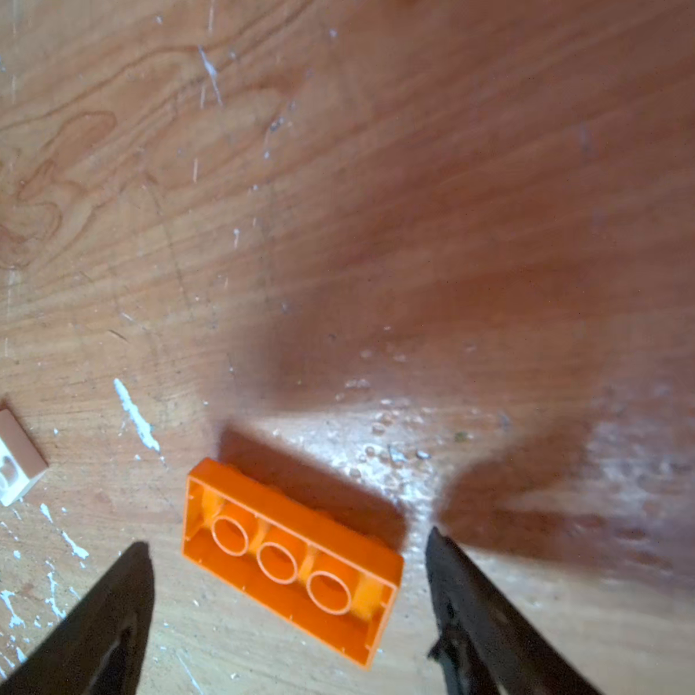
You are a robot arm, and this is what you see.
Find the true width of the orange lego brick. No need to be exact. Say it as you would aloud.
Three centimetres
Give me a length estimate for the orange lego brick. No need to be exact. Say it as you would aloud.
Six centimetres
